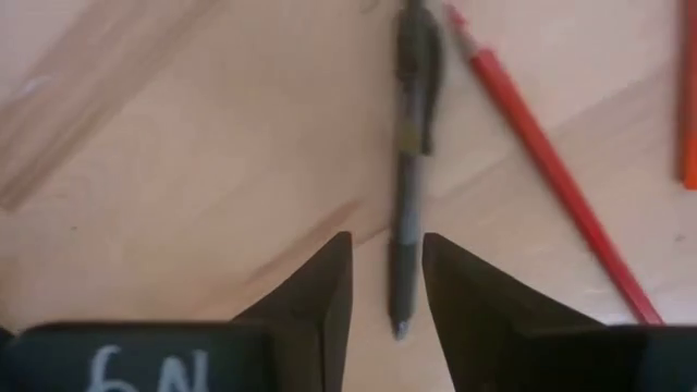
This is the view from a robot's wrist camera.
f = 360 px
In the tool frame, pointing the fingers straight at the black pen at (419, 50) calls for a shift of 1.1 centimeters to the right and 5.9 centimeters up.
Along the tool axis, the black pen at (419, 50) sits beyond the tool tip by 2.0 centimeters.
